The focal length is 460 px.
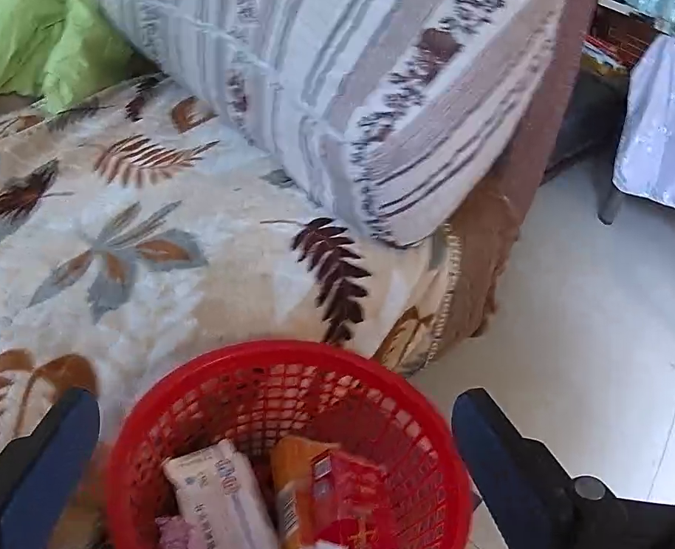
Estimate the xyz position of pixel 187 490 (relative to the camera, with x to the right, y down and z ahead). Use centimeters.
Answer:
(-9.6, 14.5, 26.6)

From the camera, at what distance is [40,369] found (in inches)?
10.08

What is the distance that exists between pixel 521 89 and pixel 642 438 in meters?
0.88

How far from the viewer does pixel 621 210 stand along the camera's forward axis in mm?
1633

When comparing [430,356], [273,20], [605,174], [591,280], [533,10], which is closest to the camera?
[533,10]

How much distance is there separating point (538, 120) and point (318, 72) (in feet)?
1.35

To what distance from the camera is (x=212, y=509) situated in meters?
0.26

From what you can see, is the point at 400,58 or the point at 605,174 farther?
the point at 605,174

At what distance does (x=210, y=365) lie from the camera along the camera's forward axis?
0.28 meters

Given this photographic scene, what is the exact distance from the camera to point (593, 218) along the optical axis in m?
1.53

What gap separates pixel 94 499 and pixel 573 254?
1.41 meters

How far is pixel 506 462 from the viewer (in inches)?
3.35

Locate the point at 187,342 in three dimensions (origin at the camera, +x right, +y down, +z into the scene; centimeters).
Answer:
(-10.6, 4.9, 30.7)

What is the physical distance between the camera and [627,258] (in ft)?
4.42

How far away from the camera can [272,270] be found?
1.237 feet

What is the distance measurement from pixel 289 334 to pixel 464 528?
0.19 metres

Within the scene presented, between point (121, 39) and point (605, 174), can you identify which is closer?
point (121, 39)

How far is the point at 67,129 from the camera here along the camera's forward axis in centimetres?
53.7

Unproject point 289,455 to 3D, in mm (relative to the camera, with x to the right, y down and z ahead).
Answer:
(-32, 133, 314)

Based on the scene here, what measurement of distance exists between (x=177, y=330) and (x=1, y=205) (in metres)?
0.28

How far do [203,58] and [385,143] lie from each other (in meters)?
0.34

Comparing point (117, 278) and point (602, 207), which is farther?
point (602, 207)

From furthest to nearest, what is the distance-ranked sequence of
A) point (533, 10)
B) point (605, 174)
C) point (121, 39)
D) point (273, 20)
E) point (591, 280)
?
point (605, 174) → point (591, 280) → point (121, 39) → point (273, 20) → point (533, 10)
